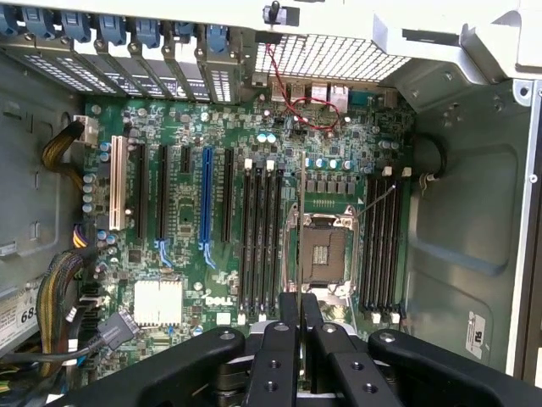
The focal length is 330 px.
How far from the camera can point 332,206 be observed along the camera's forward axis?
0.340 m

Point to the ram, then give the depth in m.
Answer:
[278, 231], 0.332 m

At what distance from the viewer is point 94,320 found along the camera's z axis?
31.7 centimetres

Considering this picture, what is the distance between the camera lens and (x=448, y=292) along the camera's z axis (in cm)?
28.3

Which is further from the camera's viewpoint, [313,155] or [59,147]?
[313,155]

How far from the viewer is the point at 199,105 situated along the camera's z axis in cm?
32.1

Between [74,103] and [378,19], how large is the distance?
270mm

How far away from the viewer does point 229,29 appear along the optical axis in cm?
20.5

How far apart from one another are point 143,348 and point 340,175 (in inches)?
10.35

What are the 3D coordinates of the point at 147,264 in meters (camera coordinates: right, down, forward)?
(-0.120, 0.056, 0.326)

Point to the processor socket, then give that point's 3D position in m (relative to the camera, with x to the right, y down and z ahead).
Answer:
[326, 254], at (0.058, 0.049, 0.344)

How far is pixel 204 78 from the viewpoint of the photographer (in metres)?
0.250

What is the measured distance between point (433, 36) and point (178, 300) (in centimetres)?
29.9

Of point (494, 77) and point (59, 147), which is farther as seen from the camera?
point (59, 147)

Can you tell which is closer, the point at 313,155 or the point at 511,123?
the point at 511,123

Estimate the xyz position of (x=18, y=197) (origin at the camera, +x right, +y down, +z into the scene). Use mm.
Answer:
(-181, -7, 237)

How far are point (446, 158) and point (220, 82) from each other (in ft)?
0.670

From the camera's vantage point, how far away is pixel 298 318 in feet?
0.400

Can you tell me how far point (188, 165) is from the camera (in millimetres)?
315
